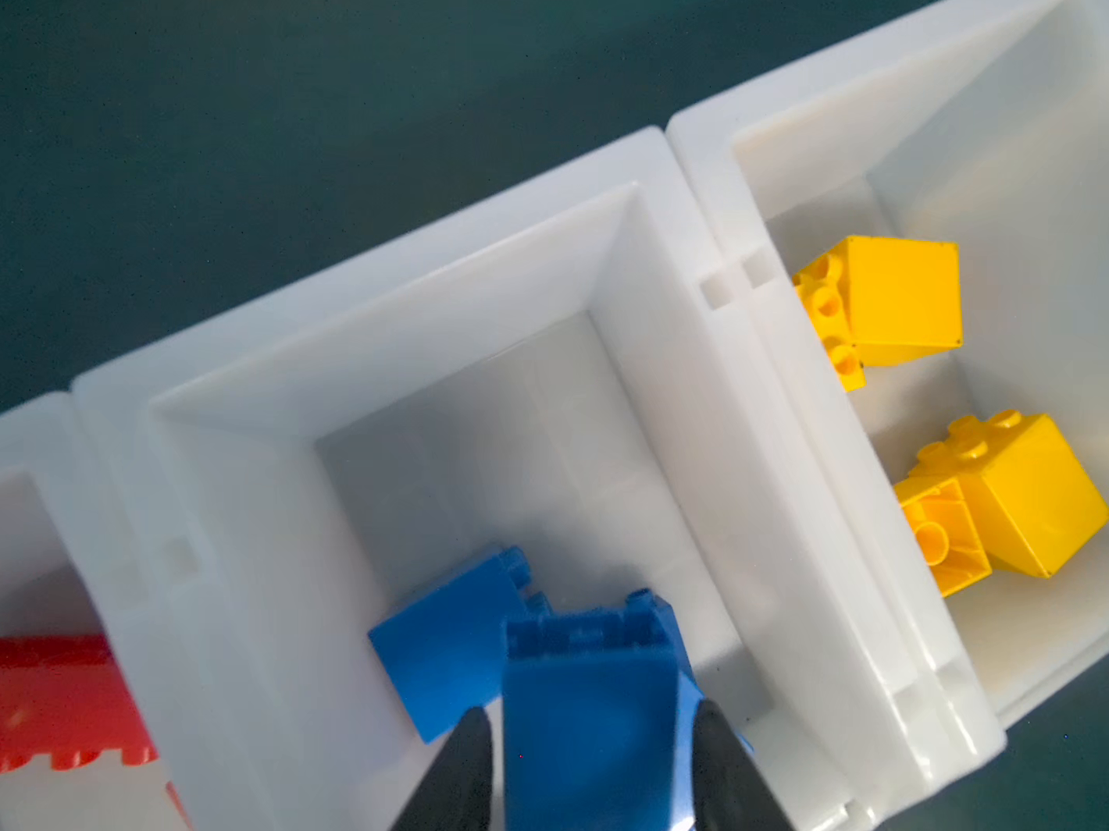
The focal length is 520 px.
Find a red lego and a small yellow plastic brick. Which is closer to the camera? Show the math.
Red lego: pixel (7, 701), depth ≈ 13.3 cm
Small yellow plastic brick: pixel (1038, 509), depth ≈ 16.3 cm
Depths: 13.3 < 16.3
Answer: red lego
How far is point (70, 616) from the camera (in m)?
0.153
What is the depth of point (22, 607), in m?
0.150
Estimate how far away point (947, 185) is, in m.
0.168
